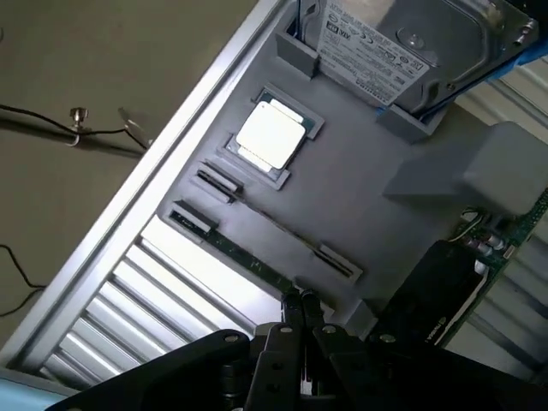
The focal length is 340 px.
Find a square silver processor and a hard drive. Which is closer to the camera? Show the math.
Square silver processor: at (272, 132), depth ≈ 25.1 cm
Hard drive: at (408, 53), depth ≈ 16.7 cm
Comparison: 16.7 < 25.1
Closer to the camera: hard drive
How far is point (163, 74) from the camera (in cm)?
111.5
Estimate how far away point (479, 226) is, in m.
0.213
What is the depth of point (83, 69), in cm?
113.7
